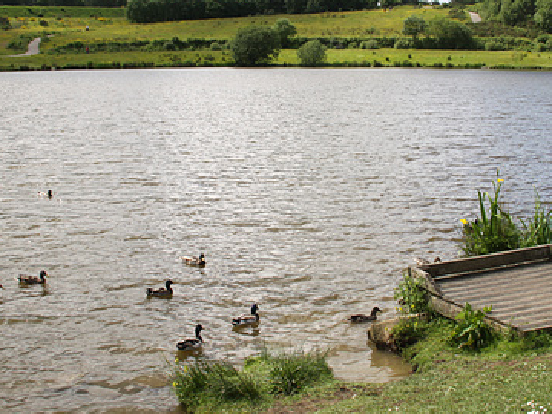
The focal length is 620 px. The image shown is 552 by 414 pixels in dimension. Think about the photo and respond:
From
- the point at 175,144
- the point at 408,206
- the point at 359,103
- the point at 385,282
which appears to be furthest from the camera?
the point at 359,103

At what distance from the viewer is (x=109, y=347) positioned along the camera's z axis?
13.5 metres

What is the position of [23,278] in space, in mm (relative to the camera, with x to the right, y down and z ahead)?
(-6699, 1870, 16995)

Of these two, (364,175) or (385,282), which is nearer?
(385,282)

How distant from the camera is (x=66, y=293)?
1654cm

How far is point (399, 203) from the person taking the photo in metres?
25.0

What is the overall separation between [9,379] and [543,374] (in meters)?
9.40

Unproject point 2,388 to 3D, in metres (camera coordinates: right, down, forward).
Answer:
(-4.98, 3.29, 11.81)

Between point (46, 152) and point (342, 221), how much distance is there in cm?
2243

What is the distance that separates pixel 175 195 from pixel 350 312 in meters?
14.3

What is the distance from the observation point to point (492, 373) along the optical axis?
387 inches

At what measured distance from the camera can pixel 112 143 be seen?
4142 centimetres

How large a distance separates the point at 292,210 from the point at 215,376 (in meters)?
13.8

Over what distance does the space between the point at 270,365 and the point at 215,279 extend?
6266 mm

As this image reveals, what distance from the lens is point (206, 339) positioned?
1384 centimetres

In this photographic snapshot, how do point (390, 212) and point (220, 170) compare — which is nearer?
point (390, 212)

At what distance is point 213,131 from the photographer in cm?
4714

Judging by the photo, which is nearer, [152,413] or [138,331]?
[152,413]

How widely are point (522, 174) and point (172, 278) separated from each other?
1960cm

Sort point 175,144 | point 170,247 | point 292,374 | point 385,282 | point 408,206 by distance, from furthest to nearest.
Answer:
point 175,144 > point 408,206 > point 170,247 > point 385,282 > point 292,374

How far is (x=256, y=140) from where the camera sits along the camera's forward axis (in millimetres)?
42470

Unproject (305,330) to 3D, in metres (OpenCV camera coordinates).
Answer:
(0.67, 2.73, 14.08)

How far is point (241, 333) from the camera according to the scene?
14066mm
